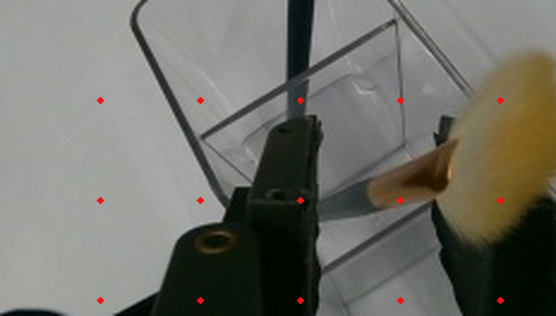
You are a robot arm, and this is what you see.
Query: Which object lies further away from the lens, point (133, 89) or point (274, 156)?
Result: Point (133, 89)
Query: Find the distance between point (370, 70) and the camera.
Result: About 144 mm
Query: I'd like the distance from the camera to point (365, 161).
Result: About 218 mm
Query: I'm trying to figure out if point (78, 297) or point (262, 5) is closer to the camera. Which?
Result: Point (262, 5)
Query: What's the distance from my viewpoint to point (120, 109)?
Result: About 261 mm
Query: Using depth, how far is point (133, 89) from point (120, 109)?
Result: About 11 mm
